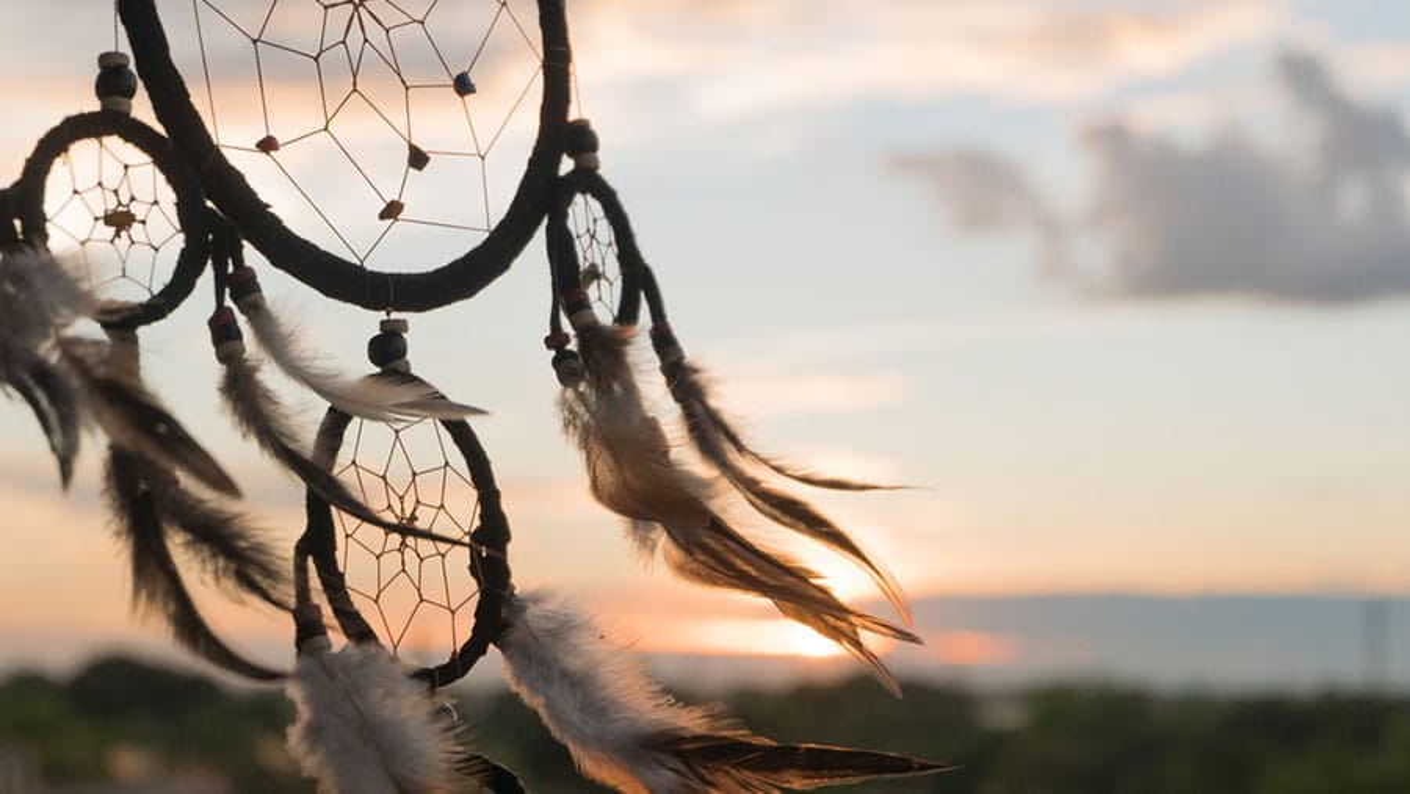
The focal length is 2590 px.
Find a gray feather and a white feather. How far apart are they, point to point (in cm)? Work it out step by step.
Gray feather: pixel (284, 448), depth ≈ 69.5 cm
White feather: pixel (348, 387), depth ≈ 71.4 cm
Offset in the image plane ≈ 2.2 cm
Depth offset = 71.4 - 69.5 = 1.9 cm
Straight-line distance = √(offset in the image plane² + depth offset²) = √(2.2² + 1.9²) = 2.9 cm
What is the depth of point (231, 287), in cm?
72.2
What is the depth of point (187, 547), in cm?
68.8
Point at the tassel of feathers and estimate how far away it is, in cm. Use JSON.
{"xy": [688, 508], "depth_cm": 74.3}
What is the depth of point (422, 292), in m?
0.747
